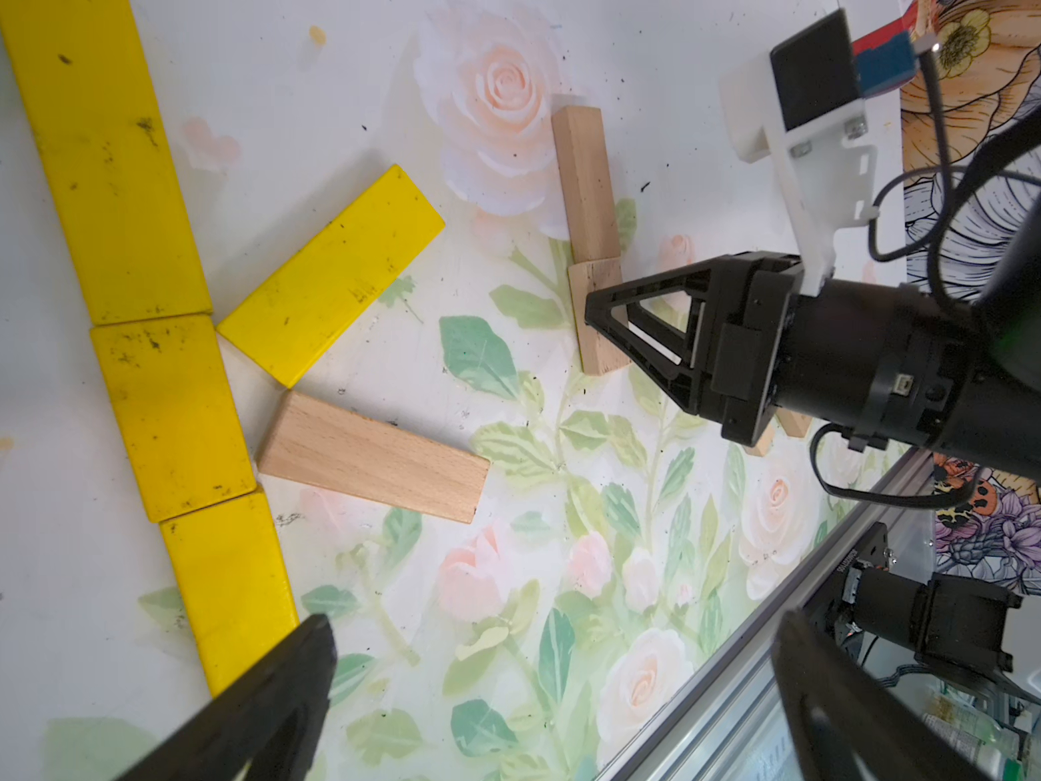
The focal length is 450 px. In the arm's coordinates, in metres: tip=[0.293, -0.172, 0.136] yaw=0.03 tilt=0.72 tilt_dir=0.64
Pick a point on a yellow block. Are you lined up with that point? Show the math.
Yellow block: at (173, 416)
Where the gripper would land, going straight down: (399, 497)
Gap right in the image ≈ -0.071 m
Gap up in the image ≈ 0.038 m
Image right, in the arm's axes = (cos(yaw), sin(yaw)) = (cos(0.03), sin(0.03)) = (1.000, 0.030)
Image up, in the arm's axes = (-sin(yaw), cos(yaw)) = (-0.030, 1.000)
Move = gap right × image right + gap up × image up = -0.071 × (1.000, 0.030) + 0.038 × (-0.030, 1.000) = (-0.072, 0.036) m
Goal = tip + move = (0.293, -0.172) + (-0.072, 0.036) = (0.221, -0.136) m
Distance to move = √((-0.072)² + 0.036²) = 0.080 m
Lined up (within 0.02 m)? 0.080 ≥ 0.02, so no
